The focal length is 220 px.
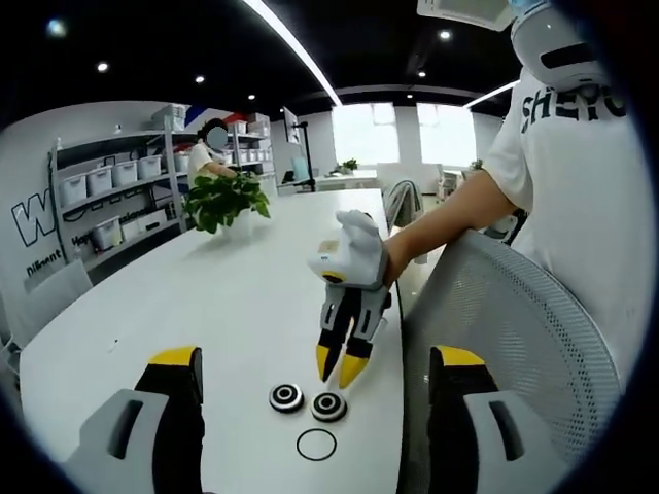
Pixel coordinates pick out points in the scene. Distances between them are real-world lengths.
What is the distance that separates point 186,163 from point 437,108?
19.514ft

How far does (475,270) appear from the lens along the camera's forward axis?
227 millimetres

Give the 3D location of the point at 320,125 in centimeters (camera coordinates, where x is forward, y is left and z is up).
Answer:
(514.3, 7.8, 334.0)

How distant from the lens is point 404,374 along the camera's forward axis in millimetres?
275

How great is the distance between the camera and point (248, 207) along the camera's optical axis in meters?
0.842

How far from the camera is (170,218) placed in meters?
2.294

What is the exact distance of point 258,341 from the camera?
339 millimetres

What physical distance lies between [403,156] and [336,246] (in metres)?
5.828

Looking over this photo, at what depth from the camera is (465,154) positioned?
4655 mm

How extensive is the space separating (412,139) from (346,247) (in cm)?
598.1

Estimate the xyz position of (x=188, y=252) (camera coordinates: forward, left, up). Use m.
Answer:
(0.810, 0.579, -0.011)

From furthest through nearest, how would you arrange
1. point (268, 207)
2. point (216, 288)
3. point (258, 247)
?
point (268, 207) > point (258, 247) > point (216, 288)

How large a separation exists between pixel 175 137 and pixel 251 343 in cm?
300.3

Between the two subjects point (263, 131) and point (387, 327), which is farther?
point (263, 131)

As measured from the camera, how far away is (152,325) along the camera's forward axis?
37.0 cm

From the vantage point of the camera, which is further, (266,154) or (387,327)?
(266,154)

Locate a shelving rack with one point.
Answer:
(57, 210)

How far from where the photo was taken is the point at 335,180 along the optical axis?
3616 millimetres
